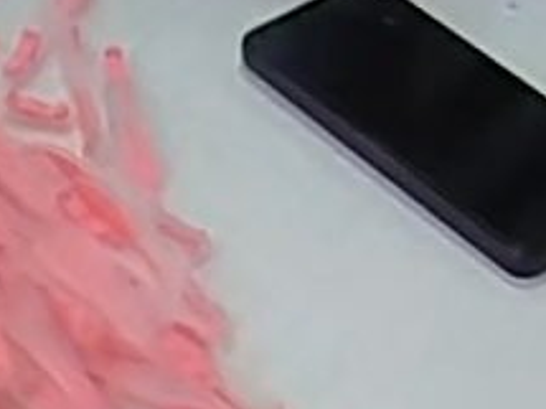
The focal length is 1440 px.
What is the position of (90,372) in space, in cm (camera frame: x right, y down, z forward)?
(-5.7, 5.2, 45.0)

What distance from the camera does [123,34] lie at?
1.913 ft

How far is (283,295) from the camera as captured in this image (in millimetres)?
491

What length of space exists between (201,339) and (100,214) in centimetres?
7.0

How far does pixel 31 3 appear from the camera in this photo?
23.35 inches

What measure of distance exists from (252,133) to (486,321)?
0.412 feet

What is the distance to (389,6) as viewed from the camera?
1.945 feet

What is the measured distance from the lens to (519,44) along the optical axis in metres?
0.588

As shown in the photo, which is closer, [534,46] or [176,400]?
[176,400]

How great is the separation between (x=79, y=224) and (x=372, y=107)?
12.3cm

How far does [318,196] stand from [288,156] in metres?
0.025

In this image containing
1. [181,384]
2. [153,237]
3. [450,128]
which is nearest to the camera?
[181,384]

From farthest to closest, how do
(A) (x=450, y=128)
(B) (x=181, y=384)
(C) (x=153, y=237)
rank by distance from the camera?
(A) (x=450, y=128) > (C) (x=153, y=237) > (B) (x=181, y=384)

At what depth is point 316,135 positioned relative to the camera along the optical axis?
0.550 meters

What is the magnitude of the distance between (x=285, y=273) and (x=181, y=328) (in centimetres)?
5.2

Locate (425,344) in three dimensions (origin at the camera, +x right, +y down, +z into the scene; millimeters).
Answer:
(51, 46, 474)

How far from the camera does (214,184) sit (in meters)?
0.525

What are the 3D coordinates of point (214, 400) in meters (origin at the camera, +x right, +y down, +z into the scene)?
(-0.018, 0.060, 0.444)

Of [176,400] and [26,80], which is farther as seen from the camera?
[26,80]

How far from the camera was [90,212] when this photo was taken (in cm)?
50.8

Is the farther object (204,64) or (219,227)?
(204,64)

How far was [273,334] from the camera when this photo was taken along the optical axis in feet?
1.569

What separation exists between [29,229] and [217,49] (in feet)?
0.434
